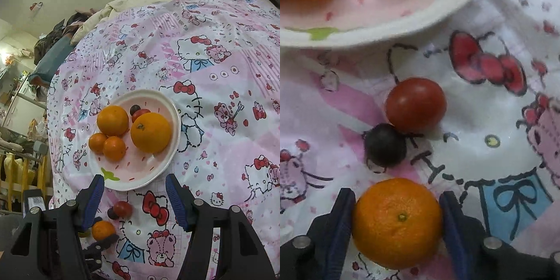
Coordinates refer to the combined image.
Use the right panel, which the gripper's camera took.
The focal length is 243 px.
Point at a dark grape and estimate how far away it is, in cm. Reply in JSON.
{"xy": [384, 144], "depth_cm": 12.7}
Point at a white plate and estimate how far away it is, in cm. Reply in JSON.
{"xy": [355, 36], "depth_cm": 11.4}
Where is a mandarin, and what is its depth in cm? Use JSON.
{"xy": [398, 222], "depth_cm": 9.7}
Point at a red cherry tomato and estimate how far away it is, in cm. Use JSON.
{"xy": [415, 104], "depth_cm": 12.2}
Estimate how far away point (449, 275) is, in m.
0.12
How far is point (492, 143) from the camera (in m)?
0.14
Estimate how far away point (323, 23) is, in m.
0.13
